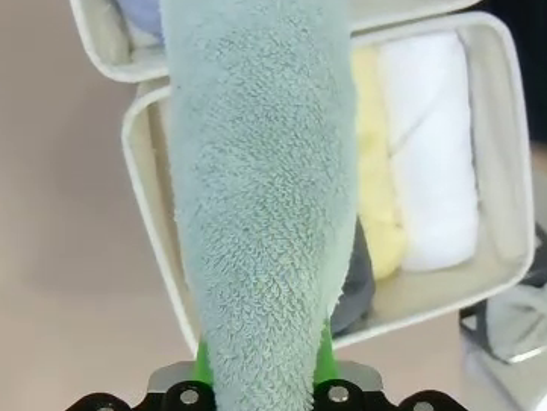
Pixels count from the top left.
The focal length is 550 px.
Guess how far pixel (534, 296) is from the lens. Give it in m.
1.193 metres, roughly.
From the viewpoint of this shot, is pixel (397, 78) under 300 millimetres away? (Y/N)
N
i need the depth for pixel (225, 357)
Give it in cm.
I'd say 10.8 centimetres.
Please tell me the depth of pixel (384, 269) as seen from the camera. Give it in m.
I'd estimate 0.473 metres.
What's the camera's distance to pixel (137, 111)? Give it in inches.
13.1 inches, roughly.
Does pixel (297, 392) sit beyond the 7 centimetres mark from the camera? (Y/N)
Y
